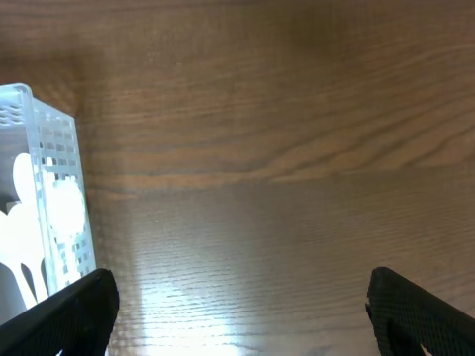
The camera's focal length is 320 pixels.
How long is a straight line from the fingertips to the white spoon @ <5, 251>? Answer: ~33.2 cm
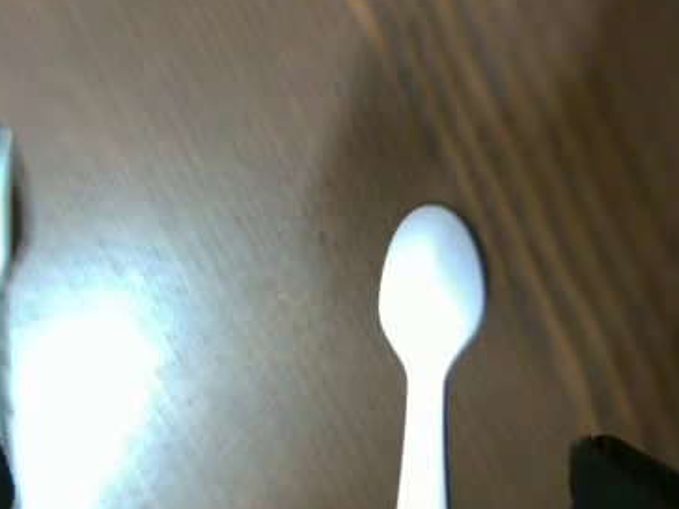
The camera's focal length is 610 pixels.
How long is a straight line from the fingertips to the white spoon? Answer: ~11.7 cm
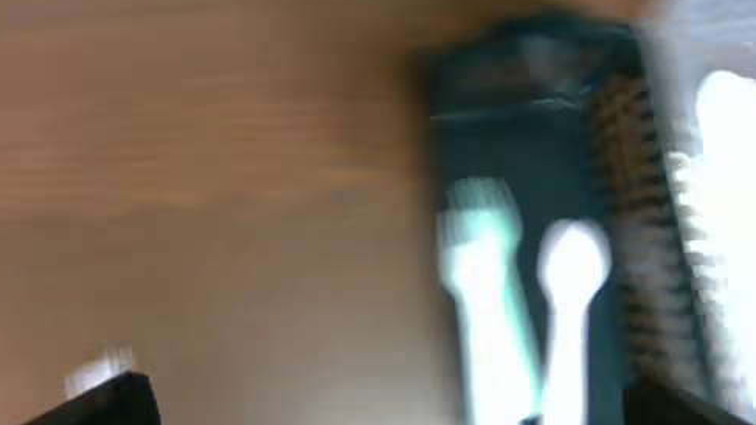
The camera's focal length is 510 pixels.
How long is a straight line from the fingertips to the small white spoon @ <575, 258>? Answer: ~27.9 cm
